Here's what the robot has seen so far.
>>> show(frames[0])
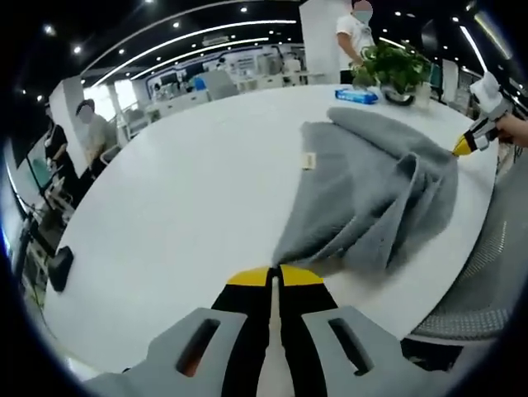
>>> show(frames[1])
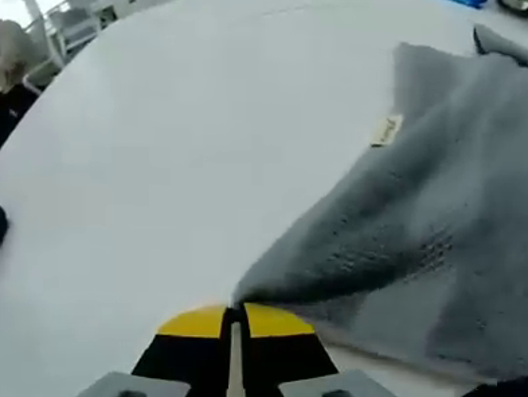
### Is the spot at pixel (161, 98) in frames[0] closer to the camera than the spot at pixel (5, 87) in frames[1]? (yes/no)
no

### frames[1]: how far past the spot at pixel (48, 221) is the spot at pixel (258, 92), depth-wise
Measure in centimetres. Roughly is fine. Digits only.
6

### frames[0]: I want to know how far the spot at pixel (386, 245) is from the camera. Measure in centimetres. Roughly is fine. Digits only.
11

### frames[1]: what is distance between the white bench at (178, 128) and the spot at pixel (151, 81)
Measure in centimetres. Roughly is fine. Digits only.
14

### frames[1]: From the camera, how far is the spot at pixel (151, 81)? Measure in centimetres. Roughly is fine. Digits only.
32

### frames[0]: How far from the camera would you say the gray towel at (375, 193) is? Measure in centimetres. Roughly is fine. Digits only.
15

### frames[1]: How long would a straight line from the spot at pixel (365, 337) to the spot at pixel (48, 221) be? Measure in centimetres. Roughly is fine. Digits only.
24

